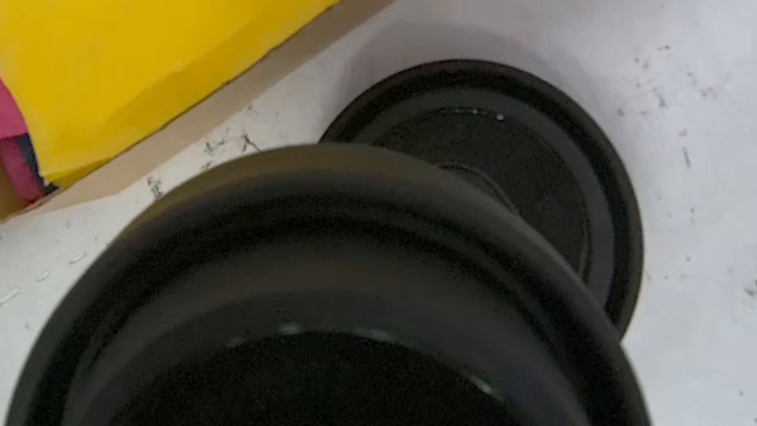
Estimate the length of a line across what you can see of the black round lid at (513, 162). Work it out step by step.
True size ~ 7.5 cm
Edges: (385, 80), (642, 245)
Size in pixels = sqrt((642 - 385)**2 + (245 - 80)**2) = 305 px
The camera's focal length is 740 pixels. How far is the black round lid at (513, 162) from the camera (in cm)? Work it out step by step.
Distance from the camera = focal length * true size / size in pixels = 740 * 7.5 / 305 = 18.2 cm
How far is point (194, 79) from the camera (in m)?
0.183
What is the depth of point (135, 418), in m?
0.082
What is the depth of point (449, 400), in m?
0.082
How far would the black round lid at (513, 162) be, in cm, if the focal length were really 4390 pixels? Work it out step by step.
Distance from the camera = focal length * true size / size in pixels = 4390 * 7.5 / 305 = 108.0 cm
